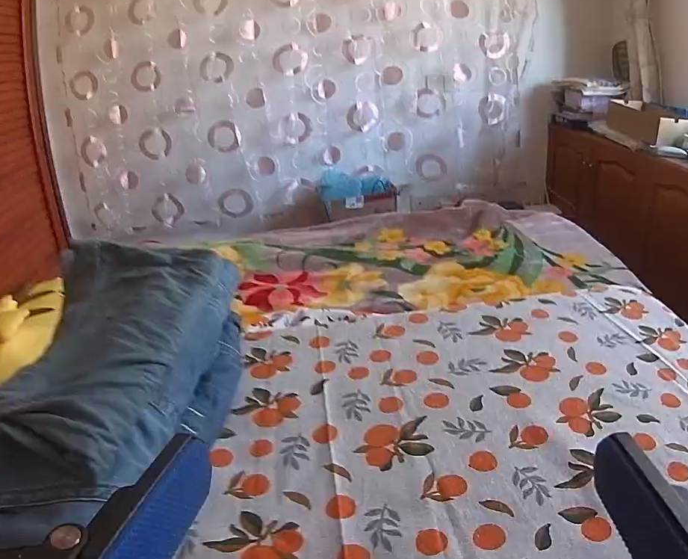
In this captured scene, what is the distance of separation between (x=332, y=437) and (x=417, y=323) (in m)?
0.18

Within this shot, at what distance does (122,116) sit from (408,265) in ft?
5.03

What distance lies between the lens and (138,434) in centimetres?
26.0

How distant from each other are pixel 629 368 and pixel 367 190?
173.1cm

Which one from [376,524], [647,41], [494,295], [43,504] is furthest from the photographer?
[647,41]

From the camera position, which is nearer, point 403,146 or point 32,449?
point 32,449

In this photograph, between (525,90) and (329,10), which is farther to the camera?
(525,90)

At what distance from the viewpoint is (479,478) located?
0.29 m

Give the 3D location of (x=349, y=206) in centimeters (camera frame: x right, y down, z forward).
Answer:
(1.9, -31.1, 196.5)

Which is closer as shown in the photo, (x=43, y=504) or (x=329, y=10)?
(x=43, y=504)

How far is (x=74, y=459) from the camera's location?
0.702 feet

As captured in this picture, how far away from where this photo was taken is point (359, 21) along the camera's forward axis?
6.004 ft

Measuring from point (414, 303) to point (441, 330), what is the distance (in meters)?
0.58

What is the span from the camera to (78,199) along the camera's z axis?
77.20 inches

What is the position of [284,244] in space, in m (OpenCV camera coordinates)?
(-0.181, -0.108, 1.391)

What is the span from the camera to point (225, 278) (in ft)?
1.33

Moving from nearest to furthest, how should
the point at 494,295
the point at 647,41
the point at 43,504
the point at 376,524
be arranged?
the point at 43,504 < the point at 376,524 < the point at 494,295 < the point at 647,41

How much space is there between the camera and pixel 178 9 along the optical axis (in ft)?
5.54

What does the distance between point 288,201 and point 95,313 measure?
6.064 ft

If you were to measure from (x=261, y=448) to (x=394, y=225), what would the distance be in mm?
1169

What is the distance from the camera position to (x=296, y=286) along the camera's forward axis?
116.1cm

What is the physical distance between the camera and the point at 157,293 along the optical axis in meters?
0.35

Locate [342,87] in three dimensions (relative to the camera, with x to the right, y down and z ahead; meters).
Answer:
(-0.025, -0.866, 1.959)
